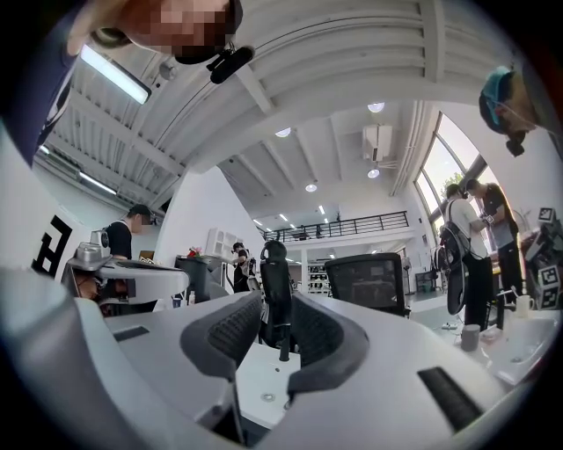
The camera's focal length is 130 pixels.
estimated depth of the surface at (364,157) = 4.43m
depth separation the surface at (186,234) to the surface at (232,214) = 1.91m
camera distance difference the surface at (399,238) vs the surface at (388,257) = 3.87m
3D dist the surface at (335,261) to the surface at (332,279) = 0.15m
